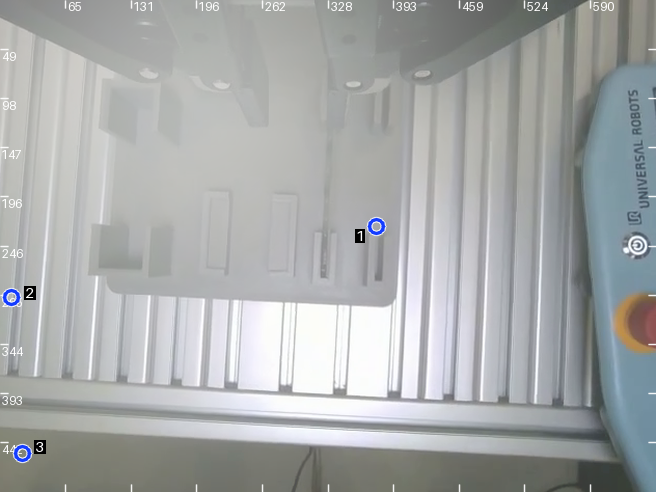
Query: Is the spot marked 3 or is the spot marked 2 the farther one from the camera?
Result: The spot marked 3
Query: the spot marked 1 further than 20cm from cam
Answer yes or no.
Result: Yes
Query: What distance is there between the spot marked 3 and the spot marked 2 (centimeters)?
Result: Approx. 115.4cm
